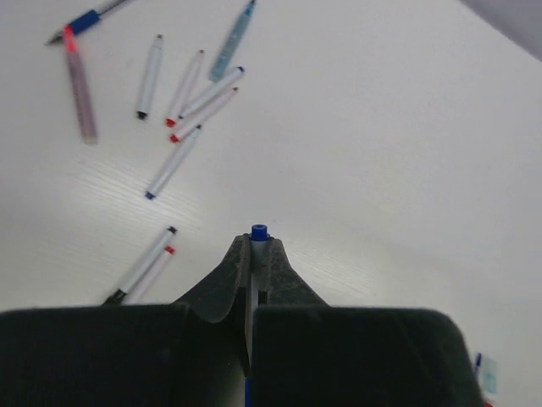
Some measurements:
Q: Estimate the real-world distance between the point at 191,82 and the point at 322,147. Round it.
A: 15 cm
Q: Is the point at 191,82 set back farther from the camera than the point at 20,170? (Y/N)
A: Y
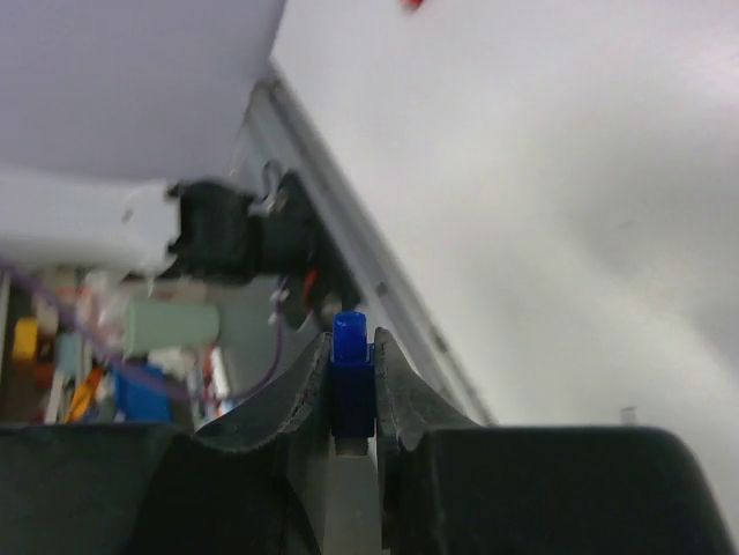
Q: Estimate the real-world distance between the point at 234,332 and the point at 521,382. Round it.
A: 51 cm
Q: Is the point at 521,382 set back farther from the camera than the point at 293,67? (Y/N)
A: N
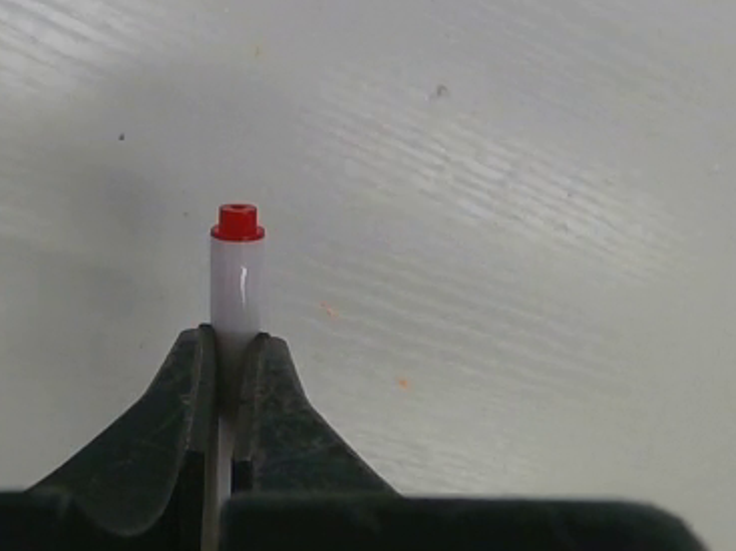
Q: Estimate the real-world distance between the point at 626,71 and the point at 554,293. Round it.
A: 6 cm
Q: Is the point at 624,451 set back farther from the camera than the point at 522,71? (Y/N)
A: Y
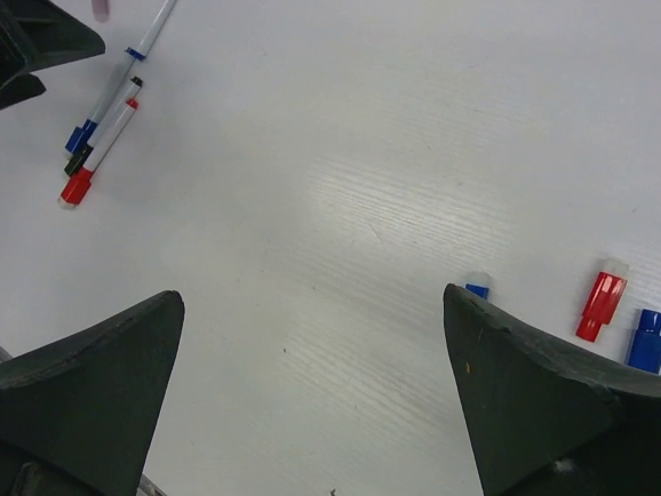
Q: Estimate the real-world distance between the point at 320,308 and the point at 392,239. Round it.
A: 6 cm
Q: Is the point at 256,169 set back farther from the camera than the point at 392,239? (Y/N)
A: Y
